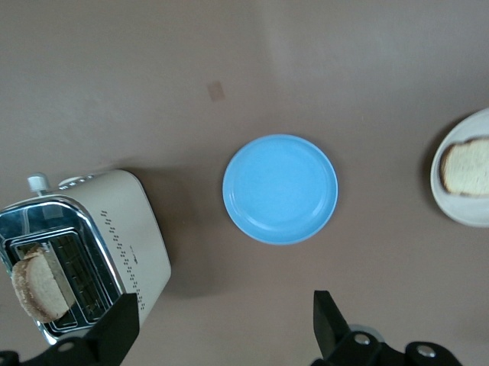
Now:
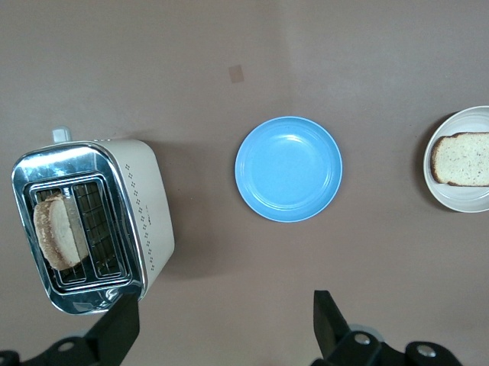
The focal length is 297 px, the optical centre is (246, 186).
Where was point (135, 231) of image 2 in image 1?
[117, 278]
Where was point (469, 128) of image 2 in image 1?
[485, 133]
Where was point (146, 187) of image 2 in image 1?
[129, 225]
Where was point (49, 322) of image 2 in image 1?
hidden
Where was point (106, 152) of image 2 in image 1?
[77, 204]
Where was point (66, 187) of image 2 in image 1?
[43, 242]
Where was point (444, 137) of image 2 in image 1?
[455, 144]
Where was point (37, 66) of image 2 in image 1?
[14, 100]
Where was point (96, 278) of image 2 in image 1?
[87, 323]
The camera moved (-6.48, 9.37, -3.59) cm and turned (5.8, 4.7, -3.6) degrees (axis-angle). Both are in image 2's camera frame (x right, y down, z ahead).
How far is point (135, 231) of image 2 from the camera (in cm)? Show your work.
Match in image 1: (117, 278)
Lens distortion: small
With the camera's turn undone = (117, 278) rotated by (-5.8, -4.7, 3.6) degrees = (74, 307)
Parallax in y = 307 - 231 = 76 px
Pixels from centre = 307 - 186 = 121 px
Depth = (focal length × move down - pixels from centre × move ahead) / parallax = (297 × 9.37 - 121 × (-3.59)) / 76 = (2782.89 - (-434.39)) / 76 = 3217.28 / 76 = 42.3 cm
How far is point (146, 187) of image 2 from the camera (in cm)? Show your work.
Match in image 1: (129, 225)
Lens distortion: small
With the camera's turn undone = (129, 225) rotated by (-5.8, -4.7, 3.6) degrees = (94, 249)
Parallax in y = 249 - 187 = 62 px
Pixels from centre = 249 - 186 = 63 px
Depth = (focal length × move down - pixels from centre × move ahead) / parallax = (297 × 9.37 - 63 × (-3.59)) / 62 = (2782.89 - (-226.17)) / 62 = 3009.06 / 62 = 48.5 cm
